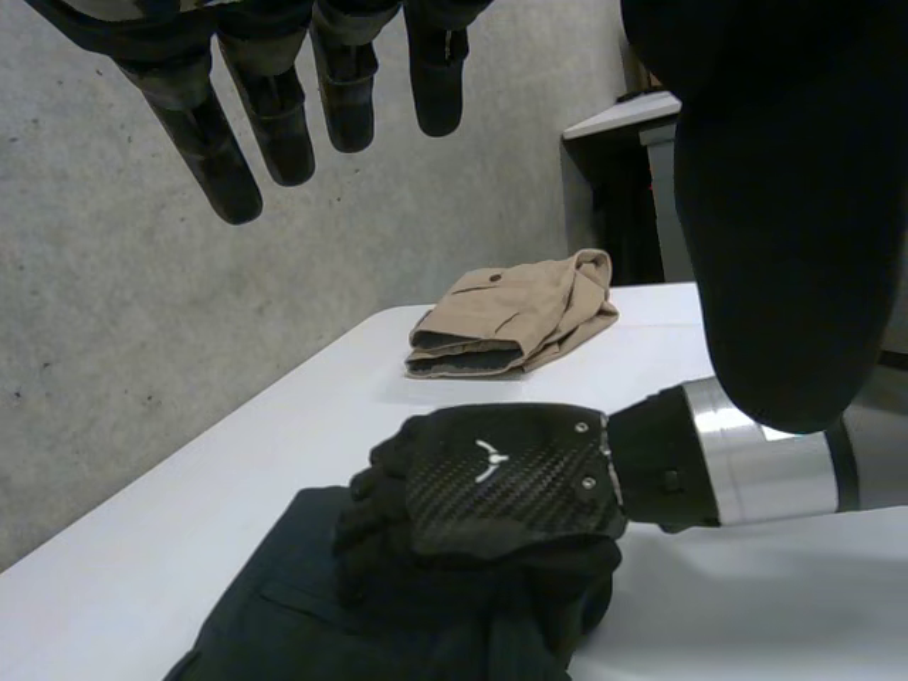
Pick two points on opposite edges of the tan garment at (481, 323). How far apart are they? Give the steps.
True size: about 25.1 cm
Endpoints: (408, 338), (611, 299)
Size in the image = sqrt((611 - 408)^2 + (338 - 299)^2) = 207 px
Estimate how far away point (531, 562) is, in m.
0.240
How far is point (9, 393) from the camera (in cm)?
57.4
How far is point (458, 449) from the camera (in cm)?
25.9
